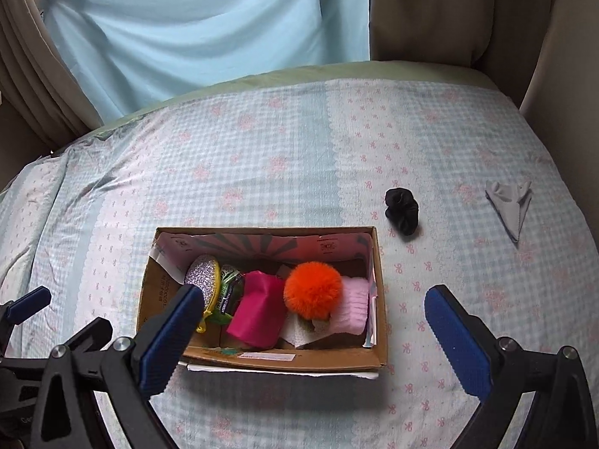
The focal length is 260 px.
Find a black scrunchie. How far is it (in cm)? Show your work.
Pixel: (403, 211)
Opposite edges: (401, 187), (401, 235)
Apparent size = 235 - 187 = 48 px
Real size ≈ 7.6 cm
Distance from the camera = focal length × real size / apparent size = 260 × 7.6 / 48 = 41.2 cm
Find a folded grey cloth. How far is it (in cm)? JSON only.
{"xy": [510, 203], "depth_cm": 39.6}
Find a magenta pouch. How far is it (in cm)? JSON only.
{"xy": [258, 316], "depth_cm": 31.3}
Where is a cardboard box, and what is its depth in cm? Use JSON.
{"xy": [376, 331], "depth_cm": 26.8}
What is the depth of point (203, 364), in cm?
25.9
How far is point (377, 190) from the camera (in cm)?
45.6
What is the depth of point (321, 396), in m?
0.302
